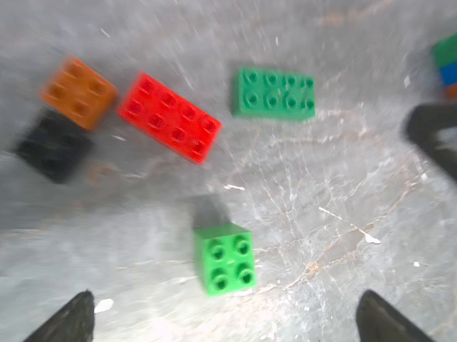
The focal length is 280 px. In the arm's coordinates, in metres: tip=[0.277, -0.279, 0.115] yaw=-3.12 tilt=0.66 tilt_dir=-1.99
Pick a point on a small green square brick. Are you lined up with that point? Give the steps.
Small green square brick: pixel (224, 258)
Going straight down, the gripper lands at: (176, 240)
Error right in the image ≈ 0.022 m
Error up in the image ≈ -0.003 m
Image right, in the arm's axes = (cos(yaw), sin(yaw)) = (cos(-3.12), sin(-3.12)) = (-1.000, -0.022)
Image up, in the arm's axes = (-sin(yaw), cos(yaw)) = (0.022, -1.000)
Move = error right × image right + error up × image up = 0.022 × (-1.000, -0.022) + (-0.003) × (0.022, -1.000) = (-0.022, 0.003) m
New position = tip + move = (0.277, -0.279) + (-0.022, 0.003) = (0.255, -0.276) m
Distance to move = √((-0.022)² + 0.003²) = 0.022 m
Lined up (within 0.02 m)? 0.022 ≥ 0.02, so no
